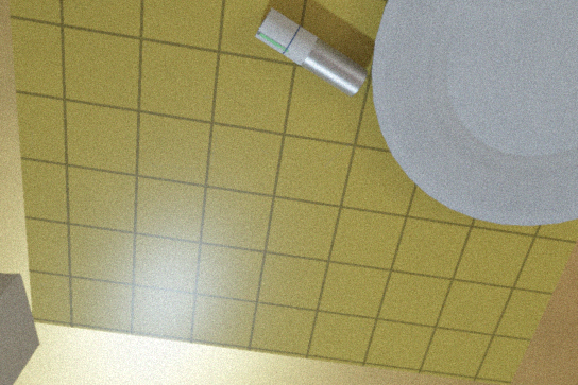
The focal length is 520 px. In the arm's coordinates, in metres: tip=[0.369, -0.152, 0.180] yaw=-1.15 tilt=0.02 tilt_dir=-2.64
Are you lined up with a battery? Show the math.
Battery: pixel (311, 53)
Where the gripper would land: (313, 46)
Offset right in the image ≈ -0.001 m
Offset up in the image ≈ -0.004 m
Image right, in the arm's axes = (cos(yaw), sin(yaw)) = (cos(-1.15), sin(-1.15)) = (0.408, -0.913)
Image up, in the arm's axes = (-sin(yaw), cos(yaw)) = (0.913, 0.408)
Move = offset right × image right + offset up × image up = -0.001 × (0.408, -0.913) + (-0.004) × (0.913, 0.408) = (-0.004, -0.001) m
Target = tip + move = (0.369, -0.152) + (-0.004, -0.001) = (0.365, -0.153) m
Length of the move = √((-0.004)² + (-0.001)²) = 0.004 m
Lined up (within 0.02 m)? 0.004 < 0.02, so yes
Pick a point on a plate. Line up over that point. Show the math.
Plate: pixel (561, 54)
Where the gripper would land: (313, 46)
Offset right in the image ≈ 0.143 m
Offset up in the image ≈ -0.006 m
Image right, in the arm's axes = (cos(yaw), sin(yaw)) = (cos(-1.15), sin(-1.15)) = (0.408, -0.913)
Image up, in the arm's axes = (-sin(yaw), cos(yaw)) = (0.913, 0.408)
Move = offset right × image right + offset up × image up = 0.143 × (0.408, -0.913) + (-0.006) × (0.913, 0.408) = (0.053, -0.133) m
Target = tip + move = (0.369, -0.152) + (0.053, -0.133) = (0.422, -0.285) m
Length of the move = √(0.053² + (-0.133)²) = 0.143 m
Lined up before the move (within 0.02 m)? 0.143 ≥ 0.02, so no
